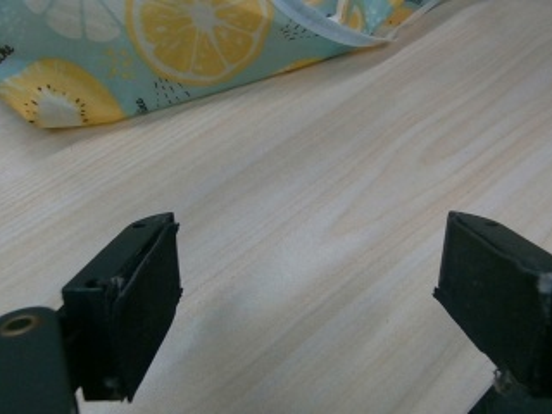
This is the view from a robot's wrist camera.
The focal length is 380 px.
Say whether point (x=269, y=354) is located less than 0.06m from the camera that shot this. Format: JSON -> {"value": false}
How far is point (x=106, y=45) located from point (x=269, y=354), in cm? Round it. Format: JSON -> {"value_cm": 12}
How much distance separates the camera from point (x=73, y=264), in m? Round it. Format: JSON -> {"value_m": 0.13}
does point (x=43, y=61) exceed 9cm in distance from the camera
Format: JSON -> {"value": true}
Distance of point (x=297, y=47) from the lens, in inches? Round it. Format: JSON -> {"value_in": 6}
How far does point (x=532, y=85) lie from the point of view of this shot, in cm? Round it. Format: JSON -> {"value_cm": 17}
